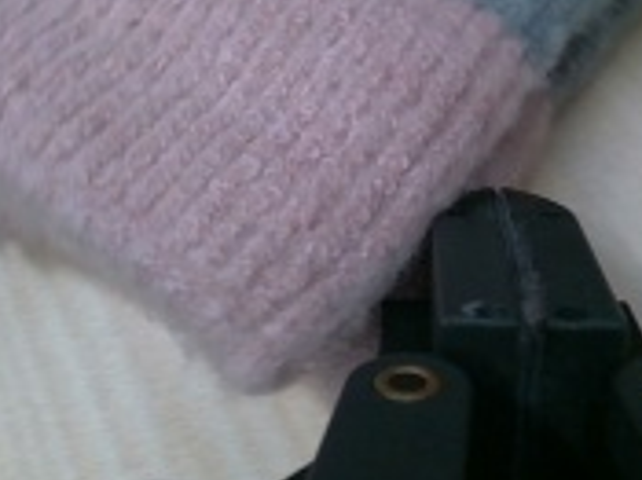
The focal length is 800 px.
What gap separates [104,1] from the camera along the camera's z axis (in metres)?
0.120

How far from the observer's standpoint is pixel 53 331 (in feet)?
0.434

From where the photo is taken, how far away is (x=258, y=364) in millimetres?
87

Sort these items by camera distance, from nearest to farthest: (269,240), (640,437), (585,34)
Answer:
(640,437) → (269,240) → (585,34)

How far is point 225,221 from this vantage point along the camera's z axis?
10.8cm

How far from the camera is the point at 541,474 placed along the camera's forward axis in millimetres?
74

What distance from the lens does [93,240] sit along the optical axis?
111 mm

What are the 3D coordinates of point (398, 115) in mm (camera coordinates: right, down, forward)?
(10, -16, 100)

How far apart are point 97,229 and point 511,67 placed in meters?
0.059

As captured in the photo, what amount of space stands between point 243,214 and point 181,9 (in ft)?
0.110

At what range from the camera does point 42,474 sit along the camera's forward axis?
12.5 centimetres

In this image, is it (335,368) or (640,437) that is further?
(335,368)

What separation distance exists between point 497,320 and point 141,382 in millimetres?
69

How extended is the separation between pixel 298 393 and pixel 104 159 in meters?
0.043

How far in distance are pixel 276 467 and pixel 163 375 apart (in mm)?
23

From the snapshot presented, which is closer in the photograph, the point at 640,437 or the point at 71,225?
the point at 640,437

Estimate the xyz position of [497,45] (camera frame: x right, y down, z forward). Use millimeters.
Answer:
(23, -26, 102)

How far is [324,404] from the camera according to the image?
0.370 feet

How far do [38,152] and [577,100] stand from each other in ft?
0.262

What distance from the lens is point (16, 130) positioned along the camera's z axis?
0.115 metres

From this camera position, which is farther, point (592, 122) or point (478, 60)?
point (592, 122)

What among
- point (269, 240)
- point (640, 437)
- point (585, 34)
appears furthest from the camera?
point (585, 34)

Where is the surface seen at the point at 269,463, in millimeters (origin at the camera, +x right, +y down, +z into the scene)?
(-7, 31, 116)
